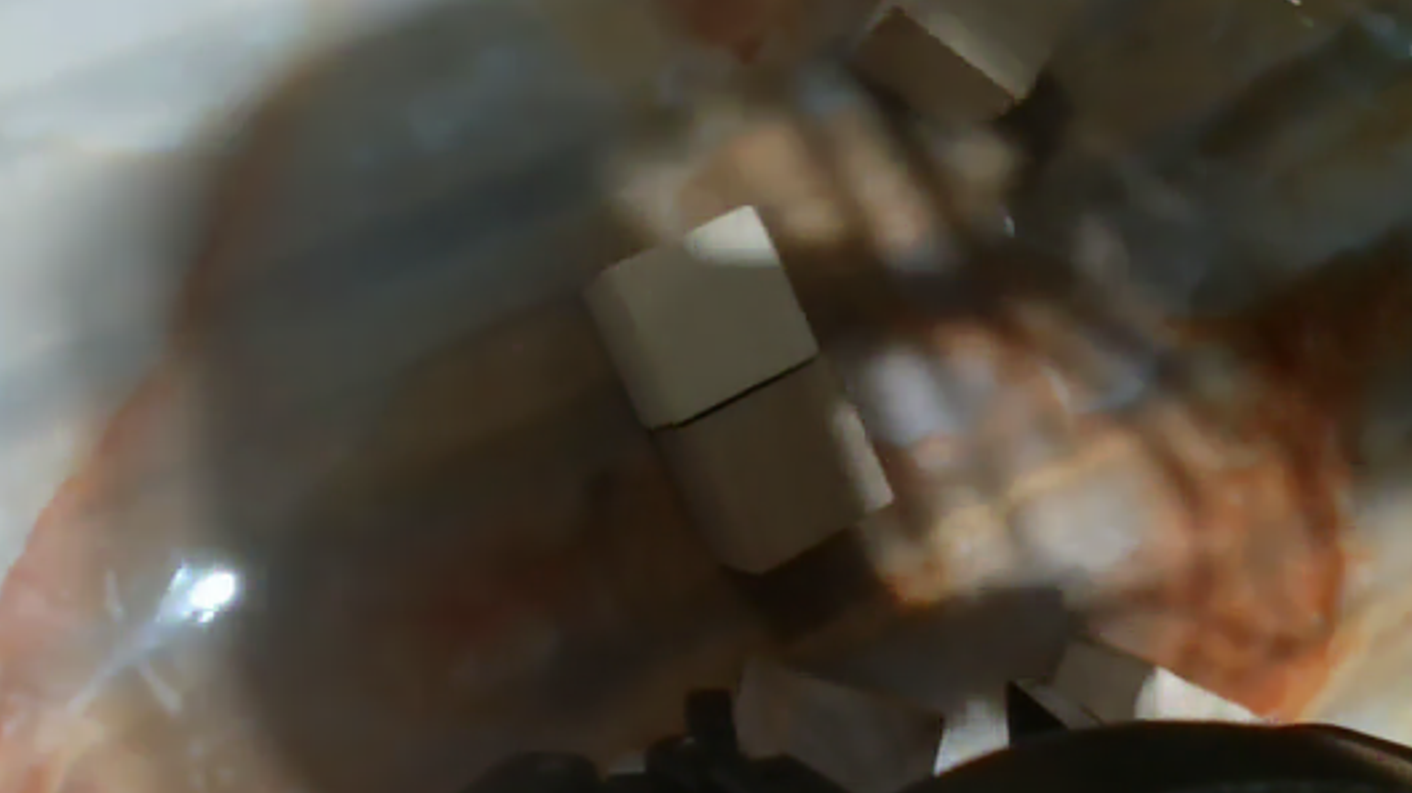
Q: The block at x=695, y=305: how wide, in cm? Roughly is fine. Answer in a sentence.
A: Width-wise, the block at x=695, y=305 comes in at 4 centimetres.
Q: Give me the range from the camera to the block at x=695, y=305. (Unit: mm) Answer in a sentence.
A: The range from the camera to the block at x=695, y=305 is 212 millimetres.
